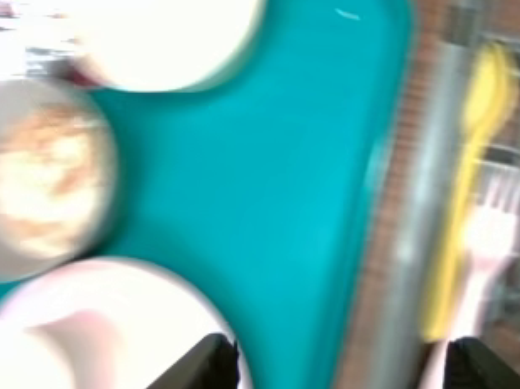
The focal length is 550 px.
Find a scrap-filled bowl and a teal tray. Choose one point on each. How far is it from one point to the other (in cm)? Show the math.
Scrap-filled bowl: pixel (19, 174), depth ~ 35.6 cm
Teal tray: pixel (254, 155), depth ~ 33.9 cm
Gap in the image plane ~ 15.8 cm
Depth gap = 35.6 - 33.9 = 1.7 cm
Straight-line distance = sqrt(gap in the image plane**2 + depth gap**2) = sqrt(15.8**2 + 1.7**2) = 15.9 cm
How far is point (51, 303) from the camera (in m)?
0.34
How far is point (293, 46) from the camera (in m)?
0.34
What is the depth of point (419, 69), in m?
0.33
